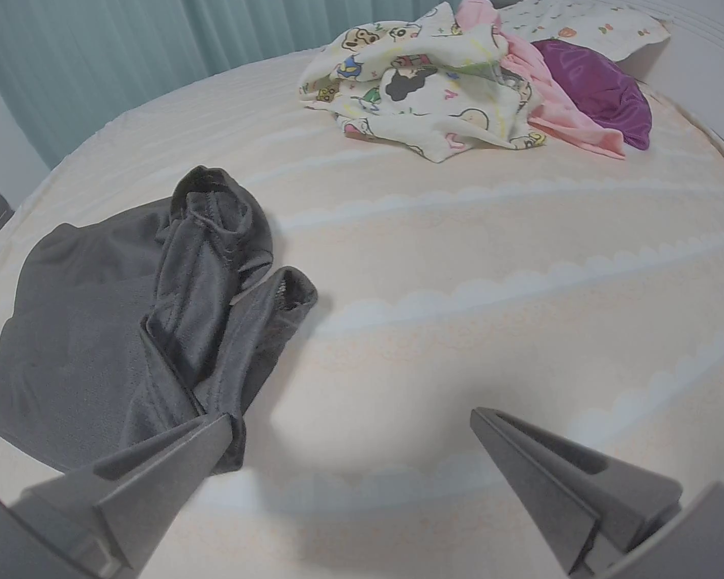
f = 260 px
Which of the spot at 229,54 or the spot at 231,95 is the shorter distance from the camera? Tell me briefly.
It's the spot at 231,95.

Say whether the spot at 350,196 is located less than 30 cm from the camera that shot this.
yes

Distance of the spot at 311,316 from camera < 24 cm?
yes

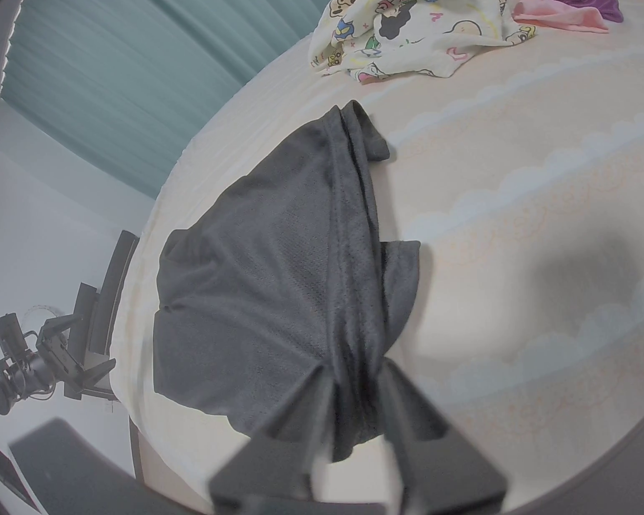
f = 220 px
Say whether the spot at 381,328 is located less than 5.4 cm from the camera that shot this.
no

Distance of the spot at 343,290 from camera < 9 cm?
no

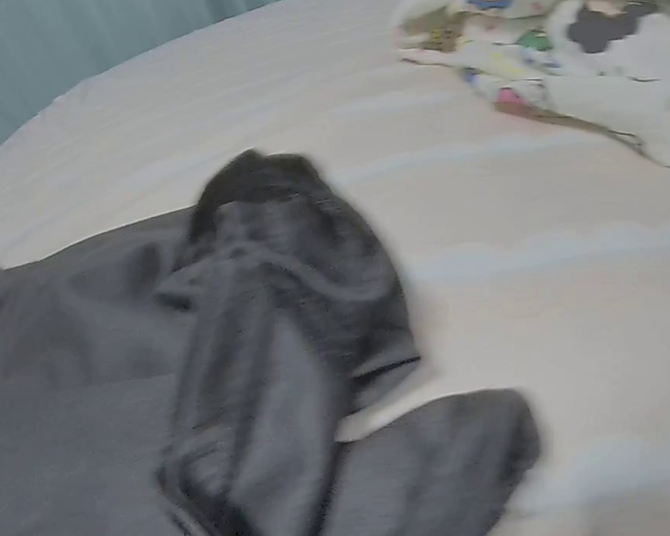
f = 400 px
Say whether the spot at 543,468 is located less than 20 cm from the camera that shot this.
yes

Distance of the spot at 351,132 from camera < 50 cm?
yes

